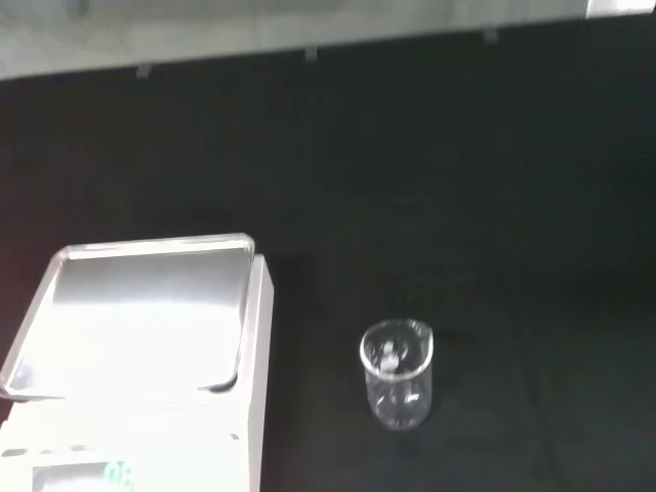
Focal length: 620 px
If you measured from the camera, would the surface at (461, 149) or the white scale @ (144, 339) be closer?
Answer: white scale @ (144, 339)
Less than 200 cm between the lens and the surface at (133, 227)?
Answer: yes
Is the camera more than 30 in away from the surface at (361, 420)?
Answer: no
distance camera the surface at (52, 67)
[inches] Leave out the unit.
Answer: 39.8
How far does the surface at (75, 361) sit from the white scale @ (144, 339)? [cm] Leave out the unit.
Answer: 5.3
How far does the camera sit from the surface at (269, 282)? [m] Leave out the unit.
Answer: 0.584
